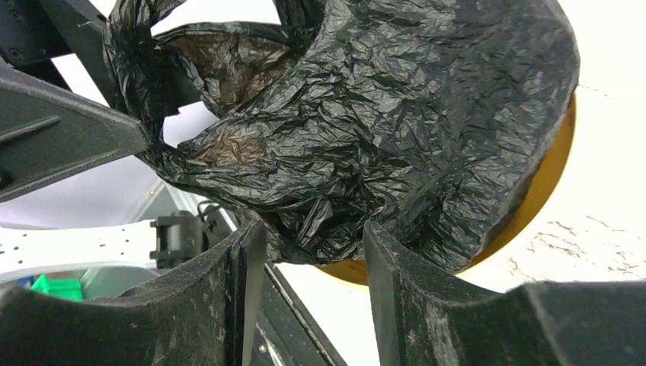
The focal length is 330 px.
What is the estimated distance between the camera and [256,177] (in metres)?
0.146

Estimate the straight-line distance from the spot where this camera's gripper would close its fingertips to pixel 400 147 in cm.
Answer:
5.2

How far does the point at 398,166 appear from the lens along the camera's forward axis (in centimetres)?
14.2

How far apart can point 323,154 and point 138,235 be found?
0.429 meters

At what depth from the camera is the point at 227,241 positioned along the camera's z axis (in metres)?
0.113

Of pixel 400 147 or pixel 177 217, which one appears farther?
pixel 177 217

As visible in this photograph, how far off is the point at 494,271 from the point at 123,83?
0.415 meters

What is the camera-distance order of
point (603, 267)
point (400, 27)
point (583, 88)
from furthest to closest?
point (583, 88) → point (603, 267) → point (400, 27)

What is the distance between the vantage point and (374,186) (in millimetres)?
143

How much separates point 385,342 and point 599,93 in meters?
0.456

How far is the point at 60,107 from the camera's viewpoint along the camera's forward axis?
0.134 meters

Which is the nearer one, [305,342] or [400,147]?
[400,147]

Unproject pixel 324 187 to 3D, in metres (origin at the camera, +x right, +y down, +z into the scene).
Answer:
(0.000, 0.001, 0.144)

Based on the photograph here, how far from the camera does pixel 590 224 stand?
363mm

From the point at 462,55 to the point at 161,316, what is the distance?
13.8 centimetres

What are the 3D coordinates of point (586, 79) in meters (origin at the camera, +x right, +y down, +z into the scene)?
(0.321, -0.129, 0.400)

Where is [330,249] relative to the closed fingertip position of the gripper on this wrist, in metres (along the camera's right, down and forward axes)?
(0.008, 0.010, 0.001)

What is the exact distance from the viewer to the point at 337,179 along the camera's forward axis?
14.4 centimetres

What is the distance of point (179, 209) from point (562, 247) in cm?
67.3

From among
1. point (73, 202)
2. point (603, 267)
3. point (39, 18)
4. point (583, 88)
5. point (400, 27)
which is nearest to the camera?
point (400, 27)

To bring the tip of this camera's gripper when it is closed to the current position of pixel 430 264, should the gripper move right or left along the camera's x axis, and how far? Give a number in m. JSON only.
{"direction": "right", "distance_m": 0.035}

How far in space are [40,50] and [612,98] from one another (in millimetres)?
539

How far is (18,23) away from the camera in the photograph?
0.591 ft

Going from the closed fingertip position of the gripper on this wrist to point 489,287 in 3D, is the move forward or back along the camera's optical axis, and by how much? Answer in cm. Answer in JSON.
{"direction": "forward", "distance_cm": 24.6}

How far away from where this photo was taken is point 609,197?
360mm

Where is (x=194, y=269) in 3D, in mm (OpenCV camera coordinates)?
(-35, 23, 89)
